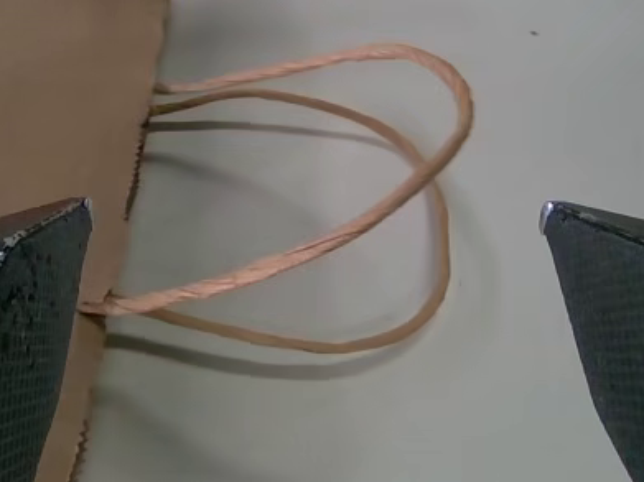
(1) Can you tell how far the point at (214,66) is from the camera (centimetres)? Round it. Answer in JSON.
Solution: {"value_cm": 23}
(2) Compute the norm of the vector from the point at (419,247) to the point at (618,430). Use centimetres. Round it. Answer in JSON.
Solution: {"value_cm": 10}
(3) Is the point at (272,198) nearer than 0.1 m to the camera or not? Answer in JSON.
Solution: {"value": false}
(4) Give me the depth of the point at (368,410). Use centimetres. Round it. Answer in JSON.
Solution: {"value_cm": 17}
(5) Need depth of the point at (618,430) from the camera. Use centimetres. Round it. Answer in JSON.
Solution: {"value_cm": 9}
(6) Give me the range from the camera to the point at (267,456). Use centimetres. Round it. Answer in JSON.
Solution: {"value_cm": 17}
